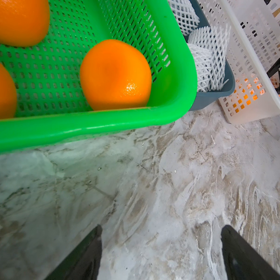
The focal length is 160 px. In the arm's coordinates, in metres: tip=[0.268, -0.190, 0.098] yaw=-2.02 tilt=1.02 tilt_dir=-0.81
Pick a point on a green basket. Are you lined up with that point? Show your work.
Green basket: pixel (85, 126)
Spot straight below the gripper: (119, 231)
Offset right in the image ≈ -0.054 m
Offset up in the image ≈ 0.050 m
Image right, in the arm's axes = (cos(yaw), sin(yaw)) = (cos(-2.02), sin(-2.02)) = (-0.434, -0.901)
Image up, in the arm's axes = (-sin(yaw), cos(yaw)) = (0.901, -0.434)
Move = offset right × image right + offset up × image up = -0.054 × (-0.434, -0.901) + 0.050 × (0.901, -0.434) = (0.068, 0.027) m
New position = tip + move = (0.268, -0.190) + (0.068, 0.027) = (0.336, -0.163) m
Length of the move = √(0.068² + 0.027²) = 0.073 m
Lined up (within 0.02 m)? 0.073 ≥ 0.02, so no
